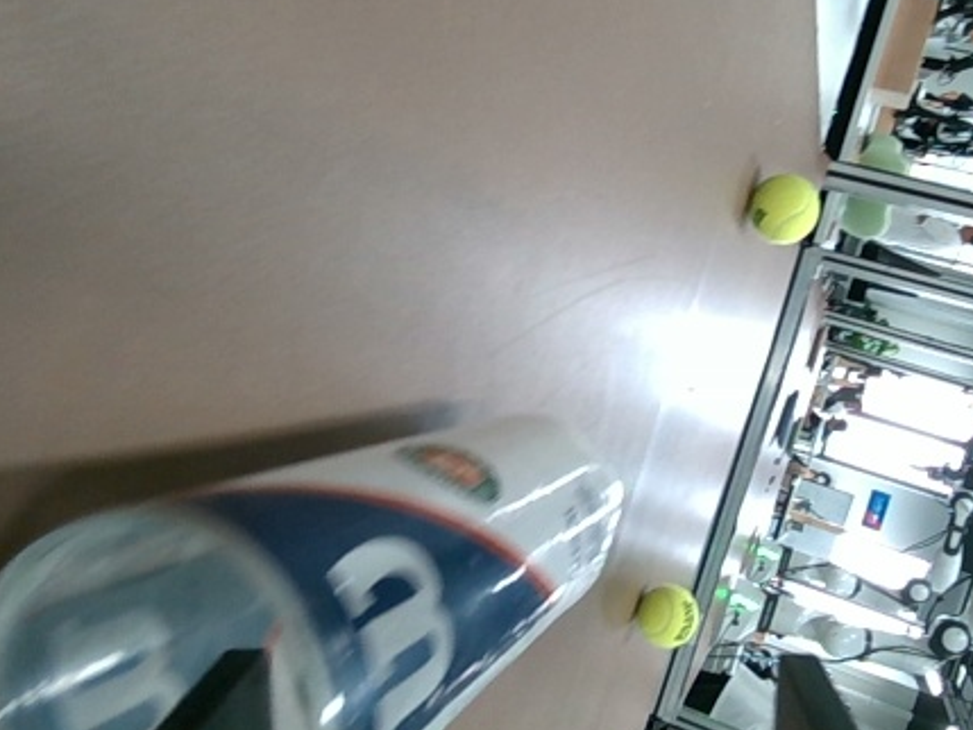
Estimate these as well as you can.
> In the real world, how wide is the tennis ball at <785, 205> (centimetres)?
6.8
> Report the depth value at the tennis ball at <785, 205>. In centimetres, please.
86.7
